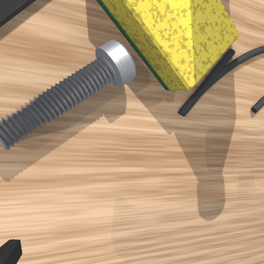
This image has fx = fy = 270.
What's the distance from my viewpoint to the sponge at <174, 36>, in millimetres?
Approximately 189 mm.
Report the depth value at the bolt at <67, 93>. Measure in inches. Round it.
That's 7 in.
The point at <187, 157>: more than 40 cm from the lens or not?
no
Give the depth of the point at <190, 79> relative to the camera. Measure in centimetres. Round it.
Somewhere near 20 cm.
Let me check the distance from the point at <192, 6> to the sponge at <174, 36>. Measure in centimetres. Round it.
It comes to 3 cm.
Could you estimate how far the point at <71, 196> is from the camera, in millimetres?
208 mm, roughly.
